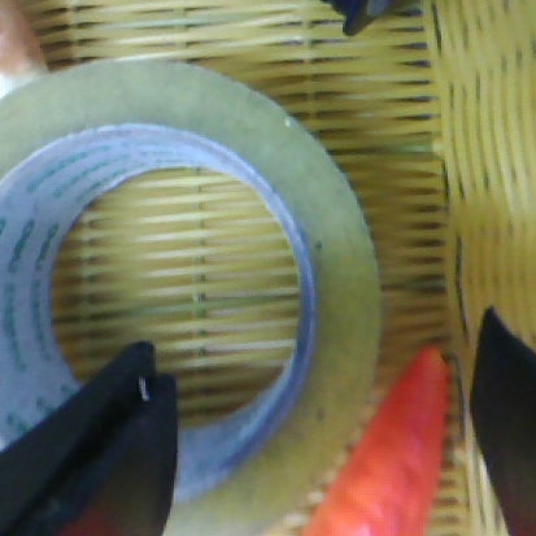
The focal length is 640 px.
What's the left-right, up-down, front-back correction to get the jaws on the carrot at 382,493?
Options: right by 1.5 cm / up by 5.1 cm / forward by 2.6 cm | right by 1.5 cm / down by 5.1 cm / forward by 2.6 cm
right by 1.5 cm / down by 5.1 cm / forward by 2.6 cm

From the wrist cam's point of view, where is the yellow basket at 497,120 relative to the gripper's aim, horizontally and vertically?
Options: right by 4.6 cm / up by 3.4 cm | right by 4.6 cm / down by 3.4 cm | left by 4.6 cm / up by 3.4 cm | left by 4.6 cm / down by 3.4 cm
right by 4.6 cm / up by 3.4 cm

